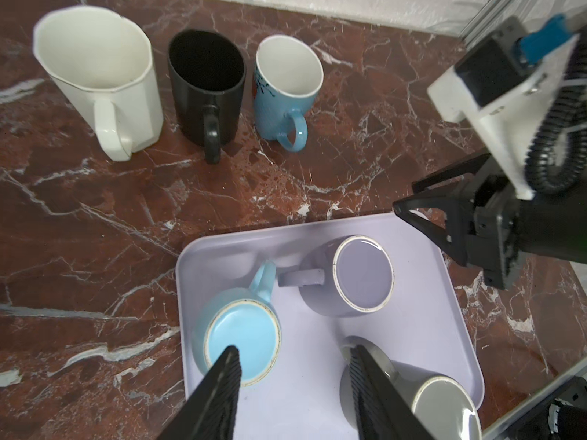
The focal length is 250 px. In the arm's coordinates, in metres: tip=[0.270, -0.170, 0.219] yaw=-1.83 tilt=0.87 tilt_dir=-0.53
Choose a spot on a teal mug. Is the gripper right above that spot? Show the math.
Teal mug: at (236, 321)
Going straight down, the gripper lands at: (250, 341)
Offset right in the image ≈ -0.012 m
Offset up in the image ≈ 0.013 m
Image right, in the arm's axes = (cos(yaw), sin(yaw)) = (cos(-1.83), sin(-1.83)) = (-0.256, -0.967)
Image up, in the arm's axes = (-sin(yaw), cos(yaw)) = (0.967, -0.256)
Move = offset right × image right + offset up × image up = -0.012 × (-0.256, -0.967) + 0.013 × (0.967, -0.256) = (0.016, 0.008) m
Goal = tip + move = (0.270, -0.170) + (0.016, 0.008) = (0.286, -0.162) m
Length of the move = √(0.016² + 0.008²) = 0.018 m
Lined up (within 0.02 m)? 0.018 < 0.02, so yes
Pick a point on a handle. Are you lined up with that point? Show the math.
Handle: at (104, 109)
Going straight down, the gripper lands at: (250, 341)
Offset right in the image ≈ -0.133 m
Offset up in the image ≈ 0.170 m
Image right, in the arm's axes = (cos(yaw), sin(yaw)) = (cos(-1.83), sin(-1.83)) = (-0.256, -0.967)
Image up, in the arm's axes = (-sin(yaw), cos(yaw)) = (0.967, -0.256)
Move = offset right × image right + offset up × image up = -0.133 × (-0.256, -0.967) + 0.170 × (0.967, -0.256) = (0.198, 0.085) m
Goal = tip + move = (0.270, -0.170) + (0.198, 0.085) = (0.468, -0.085) m
Length of the move = √(0.198² + 0.085²) = 0.215 m
Lined up (within 0.02 m)? 0.215 ≥ 0.02, so no
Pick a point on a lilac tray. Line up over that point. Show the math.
Lilac tray: at (290, 405)
Going straight down, the gripper lands at: (250, 341)
Offset right in the image ≈ 0.065 m
Offset up in the image ≈ -0.070 m
Image right, in the arm's axes = (cos(yaw), sin(yaw)) = (cos(-1.83), sin(-1.83)) = (-0.256, -0.967)
Image up, in the arm's axes = (-sin(yaw), cos(yaw)) = (0.967, -0.256)
Move = offset right × image right + offset up × image up = 0.065 × (-0.256, -0.967) + (-0.070) × (0.967, -0.256) = (-0.084, -0.045) m
Goal = tip + move = (0.270, -0.170) + (-0.084, -0.045) = (0.186, -0.215) m
Length of the move = √((-0.084)² + (-0.045)²) = 0.095 m
Lined up before the move (within 0.02 m)? 0.095 ≥ 0.02, so no
